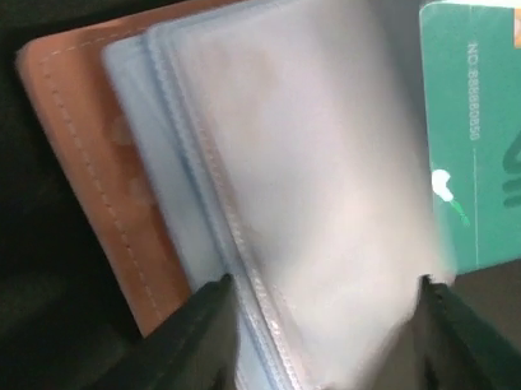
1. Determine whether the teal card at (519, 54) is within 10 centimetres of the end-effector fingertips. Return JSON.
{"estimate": true}
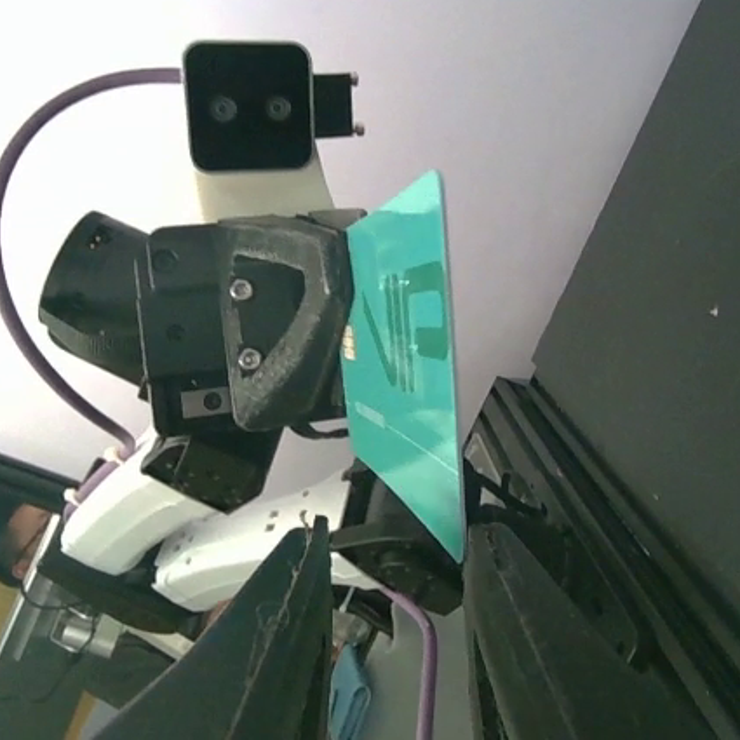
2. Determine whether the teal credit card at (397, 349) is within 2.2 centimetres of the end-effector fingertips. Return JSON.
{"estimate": false}
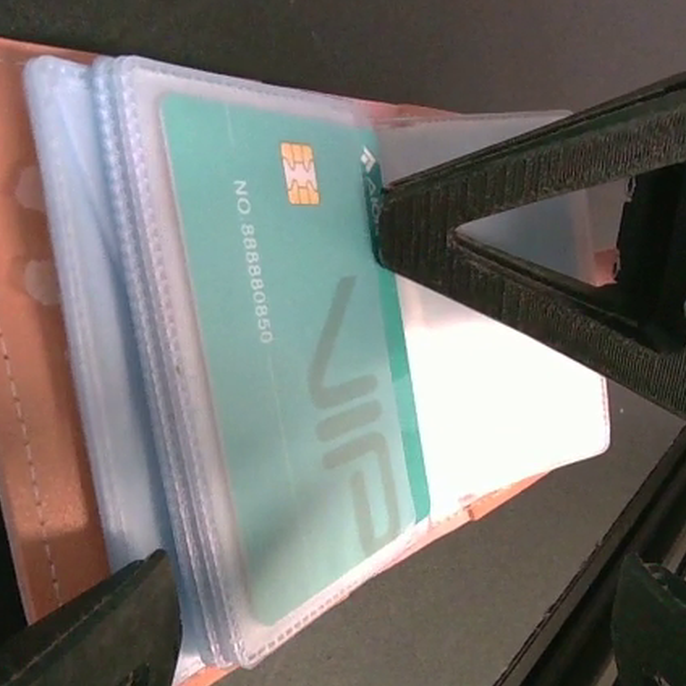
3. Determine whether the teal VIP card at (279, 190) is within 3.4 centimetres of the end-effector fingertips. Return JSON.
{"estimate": false}
